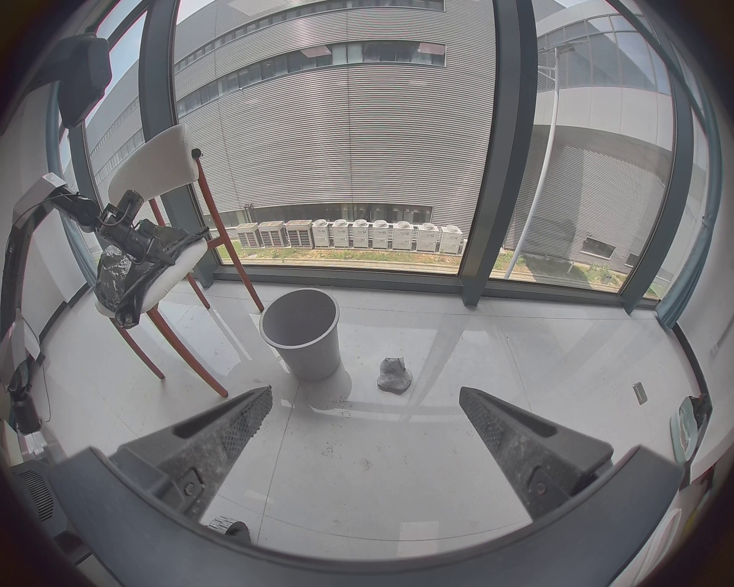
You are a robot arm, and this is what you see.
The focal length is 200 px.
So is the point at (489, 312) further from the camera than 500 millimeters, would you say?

yes

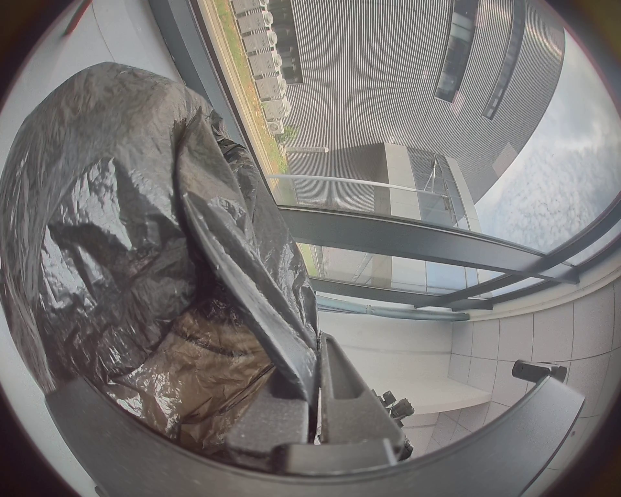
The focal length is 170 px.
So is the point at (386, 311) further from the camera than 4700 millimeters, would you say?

no

